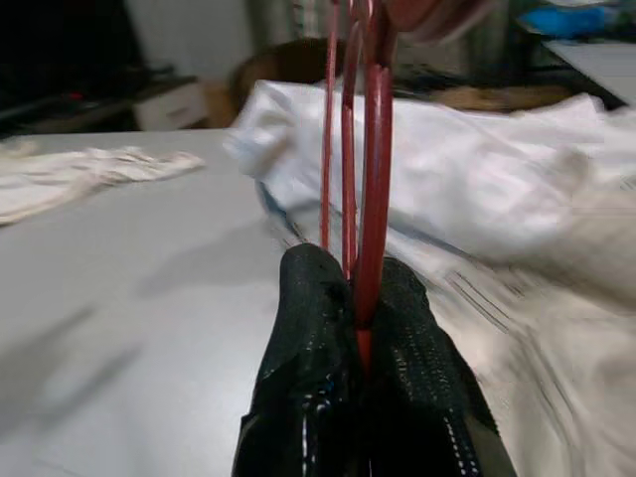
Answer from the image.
The picture puts the point at (166, 430) at a depth of 22.7 centimeters.
Looking through the camera, the point at (550, 239) is about 21.5 centimeters away.
The scene depth at the point at (171, 353) is 28.1 centimeters.
